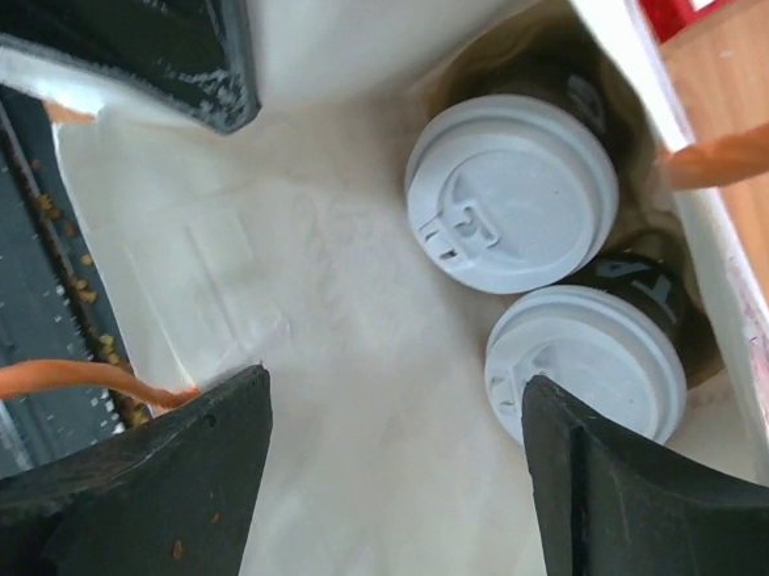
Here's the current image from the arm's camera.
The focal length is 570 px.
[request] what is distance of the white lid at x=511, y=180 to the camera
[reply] Close to 23.5 cm.
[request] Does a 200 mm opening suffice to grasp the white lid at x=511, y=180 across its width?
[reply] yes
